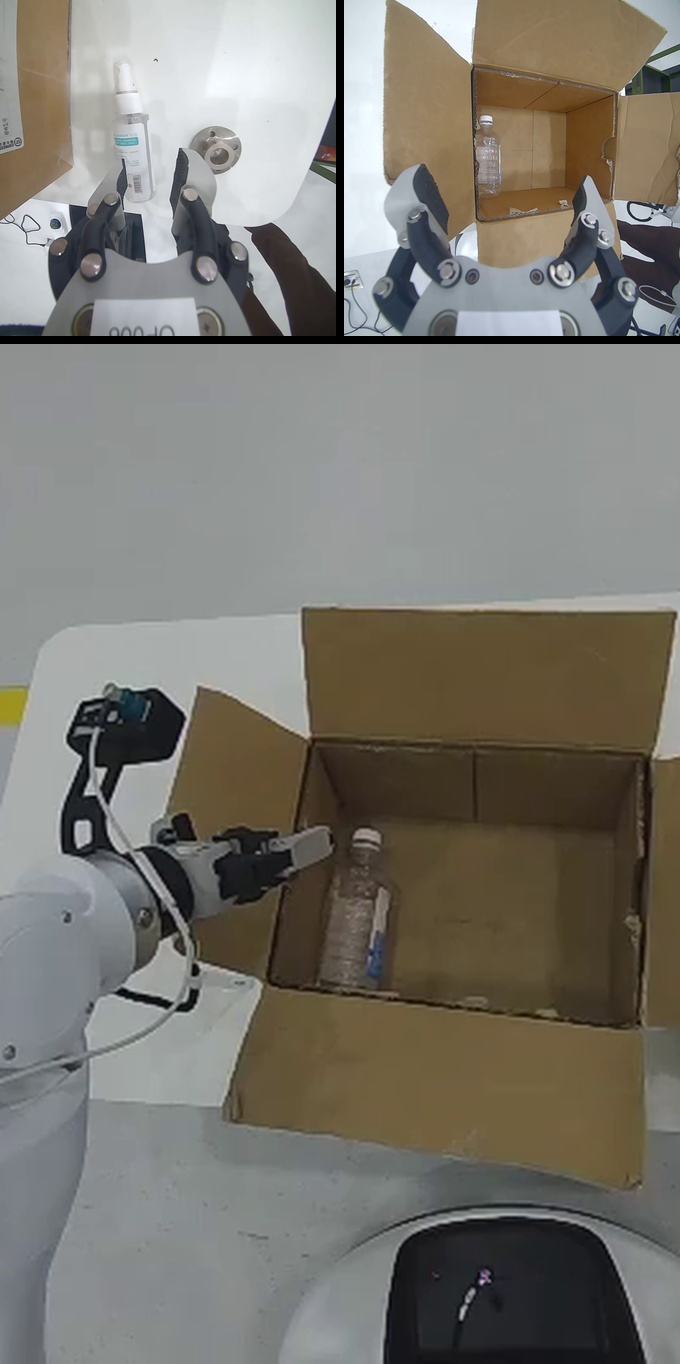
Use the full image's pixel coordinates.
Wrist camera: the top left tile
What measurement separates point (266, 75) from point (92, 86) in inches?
7.17

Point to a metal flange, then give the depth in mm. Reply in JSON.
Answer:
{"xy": [220, 147], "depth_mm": 161}

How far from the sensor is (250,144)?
0.181 meters

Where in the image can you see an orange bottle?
(335, 156)

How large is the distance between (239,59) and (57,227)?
732 millimetres

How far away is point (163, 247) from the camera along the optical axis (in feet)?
2.187

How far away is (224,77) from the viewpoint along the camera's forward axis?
15.4 cm

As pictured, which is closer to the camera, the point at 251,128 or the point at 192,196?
the point at 192,196

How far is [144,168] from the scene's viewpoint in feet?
0.531

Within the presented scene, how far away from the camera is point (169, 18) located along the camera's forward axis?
5.27 inches

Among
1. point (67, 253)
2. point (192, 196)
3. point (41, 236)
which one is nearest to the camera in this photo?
point (67, 253)

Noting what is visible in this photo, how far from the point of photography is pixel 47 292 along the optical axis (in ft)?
4.527

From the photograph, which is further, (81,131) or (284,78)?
(81,131)

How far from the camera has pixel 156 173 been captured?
201 mm

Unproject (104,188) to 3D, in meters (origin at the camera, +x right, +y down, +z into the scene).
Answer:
(-0.041, 0.013, 0.095)

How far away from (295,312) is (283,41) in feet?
2.054

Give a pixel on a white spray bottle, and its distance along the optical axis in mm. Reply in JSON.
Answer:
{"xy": [131, 134], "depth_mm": 143}

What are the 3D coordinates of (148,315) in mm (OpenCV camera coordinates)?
(-6, 47, 47)

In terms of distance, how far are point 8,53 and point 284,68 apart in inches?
9.16

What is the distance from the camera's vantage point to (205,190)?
92 mm
